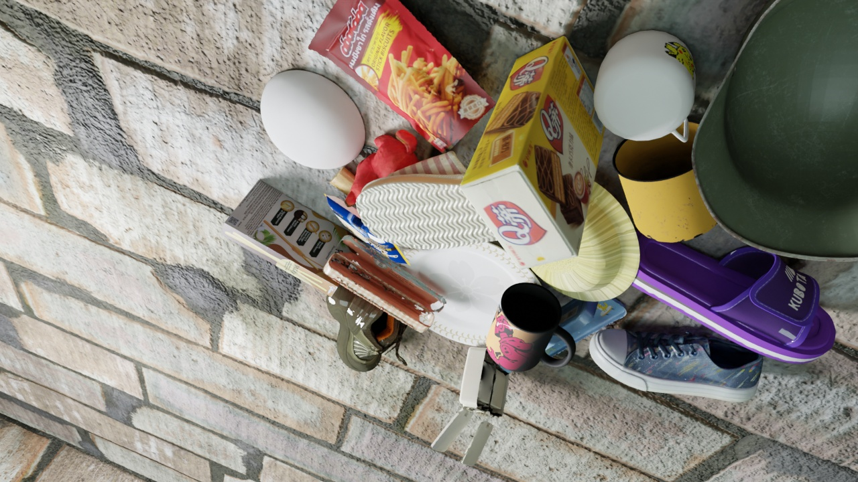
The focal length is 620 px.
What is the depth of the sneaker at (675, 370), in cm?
86.3
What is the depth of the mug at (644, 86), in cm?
61.4
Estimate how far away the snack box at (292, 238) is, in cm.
93.2
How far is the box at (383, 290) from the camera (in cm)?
90.8
